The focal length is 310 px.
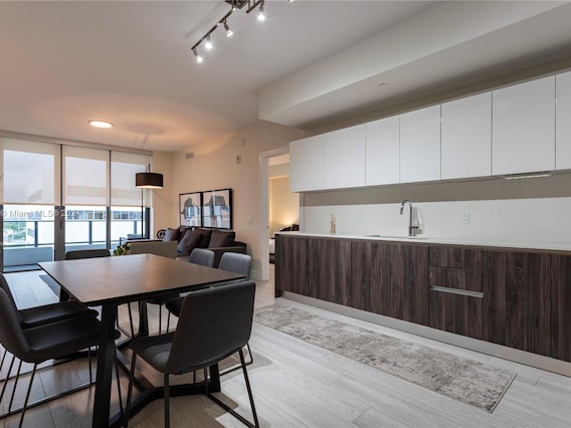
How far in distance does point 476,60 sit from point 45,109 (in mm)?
5561

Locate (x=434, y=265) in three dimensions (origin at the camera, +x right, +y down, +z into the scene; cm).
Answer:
(136, 47, 292)

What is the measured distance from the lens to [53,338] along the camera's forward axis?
5.64 feet

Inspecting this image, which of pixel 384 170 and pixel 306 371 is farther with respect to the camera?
pixel 384 170

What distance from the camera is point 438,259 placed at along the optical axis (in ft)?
9.51

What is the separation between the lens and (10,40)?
2.80m

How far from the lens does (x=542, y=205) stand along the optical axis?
2.76 m

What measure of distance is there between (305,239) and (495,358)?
7.30 feet

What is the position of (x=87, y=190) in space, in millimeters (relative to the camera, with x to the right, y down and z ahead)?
(-4371, -522, 6733)

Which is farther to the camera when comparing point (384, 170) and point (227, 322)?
point (384, 170)

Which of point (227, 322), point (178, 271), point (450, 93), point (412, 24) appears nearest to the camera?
point (227, 322)

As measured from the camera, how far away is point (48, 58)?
314 cm

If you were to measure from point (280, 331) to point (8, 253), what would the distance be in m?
6.35

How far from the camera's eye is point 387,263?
3.24 m

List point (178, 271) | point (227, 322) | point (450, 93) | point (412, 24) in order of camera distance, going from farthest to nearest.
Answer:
point (450, 93)
point (412, 24)
point (178, 271)
point (227, 322)

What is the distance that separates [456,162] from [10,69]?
479 centimetres

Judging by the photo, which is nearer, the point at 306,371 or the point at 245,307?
the point at 245,307

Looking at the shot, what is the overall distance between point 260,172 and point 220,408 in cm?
408

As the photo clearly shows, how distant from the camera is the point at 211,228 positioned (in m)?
6.62

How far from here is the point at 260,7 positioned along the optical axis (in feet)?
7.46

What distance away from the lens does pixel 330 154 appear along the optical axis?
3985 mm

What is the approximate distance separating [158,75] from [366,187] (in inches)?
110

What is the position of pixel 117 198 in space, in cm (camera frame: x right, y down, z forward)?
(-395, -37, 717)
